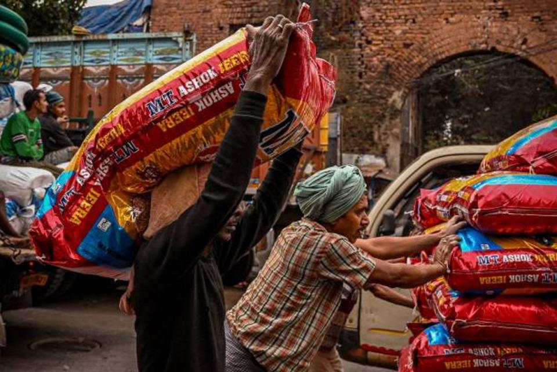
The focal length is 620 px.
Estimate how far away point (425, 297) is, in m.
3.088
